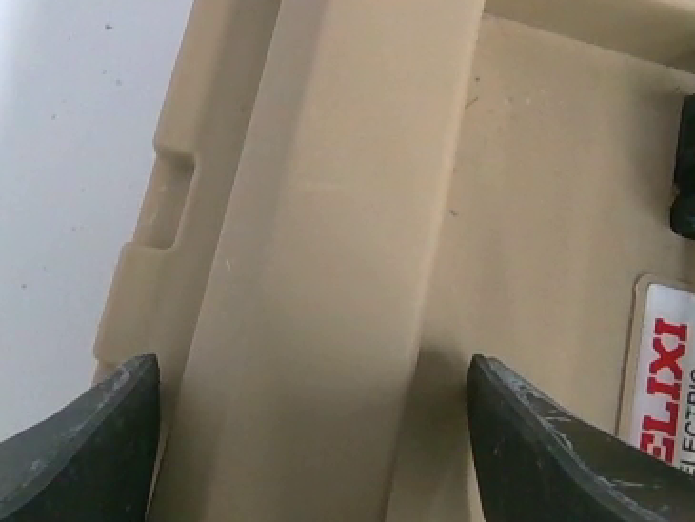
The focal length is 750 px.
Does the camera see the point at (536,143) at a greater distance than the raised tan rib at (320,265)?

Yes

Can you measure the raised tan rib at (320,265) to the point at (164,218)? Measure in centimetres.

Somewhere around 4.1 centimetres.

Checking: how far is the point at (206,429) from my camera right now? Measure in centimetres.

The camera is 12.8 centimetres from the point at (206,429).

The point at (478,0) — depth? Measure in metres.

I'd estimate 0.151 metres.

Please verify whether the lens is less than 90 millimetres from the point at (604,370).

No

